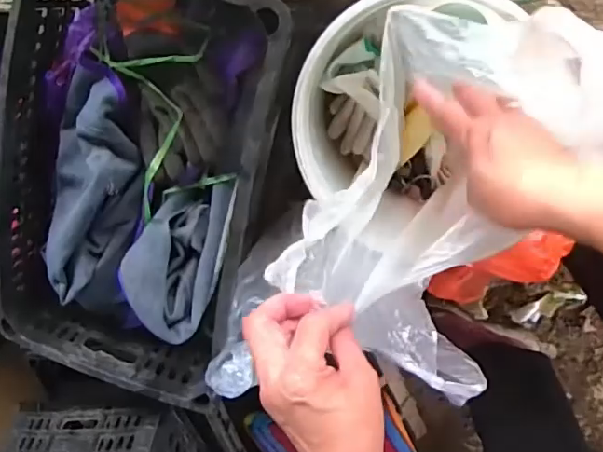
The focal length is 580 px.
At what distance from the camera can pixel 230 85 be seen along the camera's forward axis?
1.920ft

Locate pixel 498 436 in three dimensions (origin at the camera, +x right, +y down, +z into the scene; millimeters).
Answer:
(241, 281, 686)

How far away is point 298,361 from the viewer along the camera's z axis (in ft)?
1.17

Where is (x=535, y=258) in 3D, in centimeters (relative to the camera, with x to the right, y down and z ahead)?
(23.2, 3.4, 54.2)

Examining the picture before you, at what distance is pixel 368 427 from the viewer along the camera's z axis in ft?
1.16

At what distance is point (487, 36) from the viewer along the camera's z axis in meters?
0.42

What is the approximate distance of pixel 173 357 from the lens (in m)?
0.68

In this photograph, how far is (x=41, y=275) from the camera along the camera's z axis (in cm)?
70.2

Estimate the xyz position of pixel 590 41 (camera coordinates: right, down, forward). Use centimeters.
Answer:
(17.8, -11.7, 31.5)

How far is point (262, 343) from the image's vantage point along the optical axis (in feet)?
1.21

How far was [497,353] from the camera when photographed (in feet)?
2.65

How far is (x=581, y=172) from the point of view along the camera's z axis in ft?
1.06

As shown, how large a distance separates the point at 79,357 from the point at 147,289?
0.548ft
